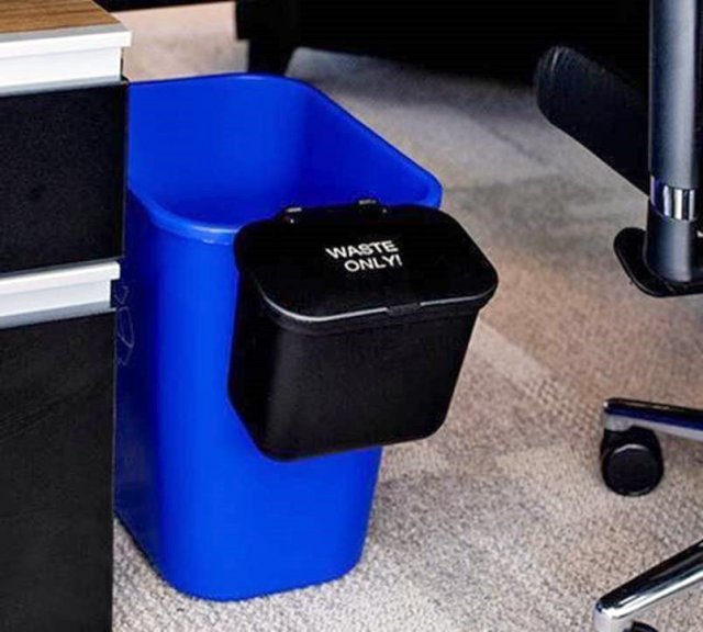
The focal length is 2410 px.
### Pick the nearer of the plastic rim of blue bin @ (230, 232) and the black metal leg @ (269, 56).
The plastic rim of blue bin.

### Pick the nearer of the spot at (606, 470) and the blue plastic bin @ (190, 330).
The blue plastic bin @ (190, 330).

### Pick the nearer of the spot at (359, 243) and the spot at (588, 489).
The spot at (359, 243).

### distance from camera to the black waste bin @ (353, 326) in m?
1.95 meters.

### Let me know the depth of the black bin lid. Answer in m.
1.97 meters.

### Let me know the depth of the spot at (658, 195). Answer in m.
1.91 meters.

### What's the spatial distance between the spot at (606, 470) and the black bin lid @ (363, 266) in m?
0.50 meters.

